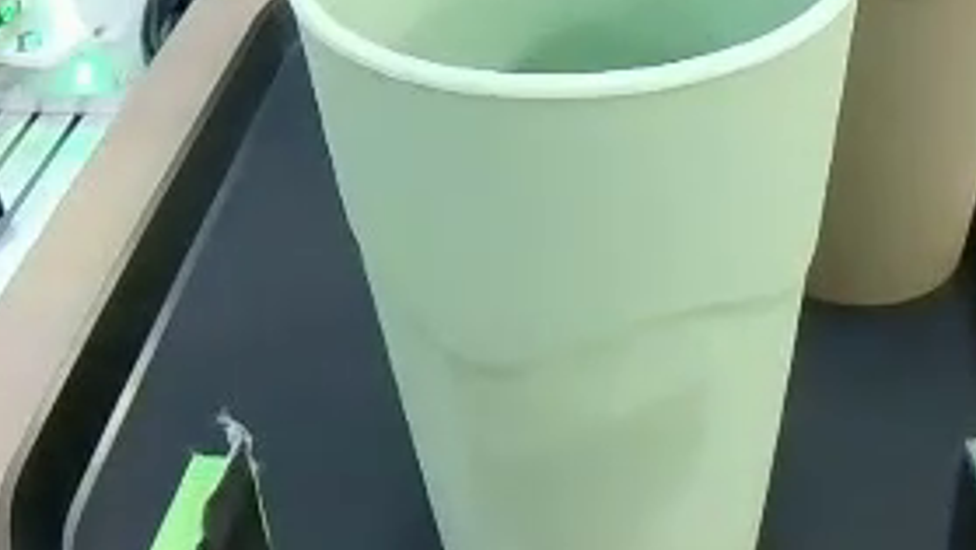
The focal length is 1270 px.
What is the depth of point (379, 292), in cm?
20.3
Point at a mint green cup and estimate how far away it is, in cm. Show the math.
Pixel: (568, 415)
Edge pixels: (351, 220), (799, 297)
Size in pixels = sqrt((799 - 351)**2 + (297 - 220)**2) = 455 px
Real size ~ 7.1 cm
Depth = focal length * real size / size in pixels = 1270 * 7.1 / 455 = 19.8 cm
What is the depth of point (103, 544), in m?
0.29
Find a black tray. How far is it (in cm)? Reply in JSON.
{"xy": [236, 313], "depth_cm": 36.1}
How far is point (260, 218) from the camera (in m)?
0.40
